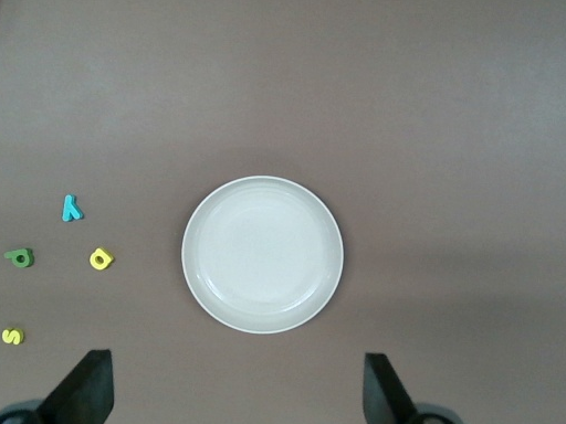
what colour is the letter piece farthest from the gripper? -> light blue
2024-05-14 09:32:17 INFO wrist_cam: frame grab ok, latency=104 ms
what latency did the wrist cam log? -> The logged latency was 104 ms.
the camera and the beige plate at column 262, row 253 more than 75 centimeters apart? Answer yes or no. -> No.
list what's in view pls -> A round plate, four small letter-shaped pieces and two dark gripper fingers on a plain surface.
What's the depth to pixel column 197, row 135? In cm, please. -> 53.1
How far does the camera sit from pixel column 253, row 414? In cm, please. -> 58.0
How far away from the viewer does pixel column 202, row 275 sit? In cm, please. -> 54.3
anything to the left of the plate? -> Yes, there are some small letter-shaped pieces to its left.
